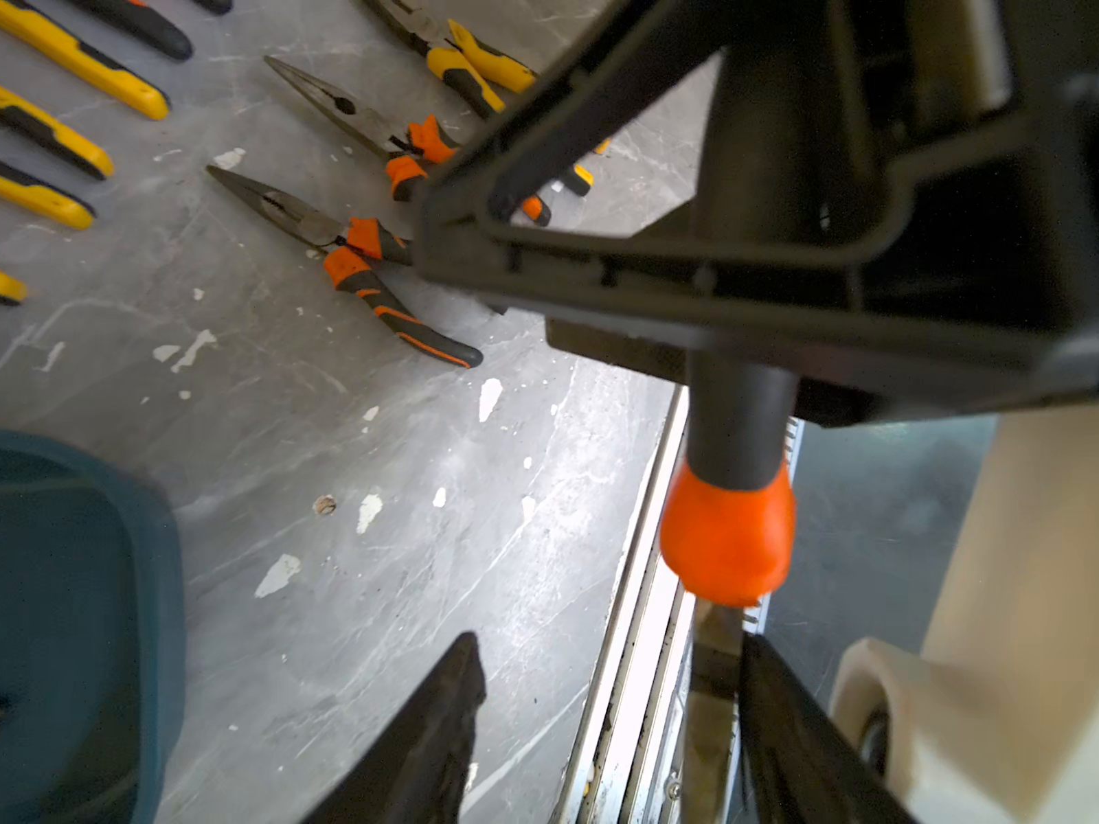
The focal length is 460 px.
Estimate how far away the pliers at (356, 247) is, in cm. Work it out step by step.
True span ≈ 4.0 cm
Edge pixels: (332, 280), (377, 220)
Span in pixels = sqrt((377 - 332)^2 + (280 - 220)^2) = 75 px
Depth = focal length * true span / span in pixels = 460 * 4.0 / 75 = 24.5 cm
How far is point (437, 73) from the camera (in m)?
0.29
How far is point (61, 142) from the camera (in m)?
0.20
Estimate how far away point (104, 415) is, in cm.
21.3
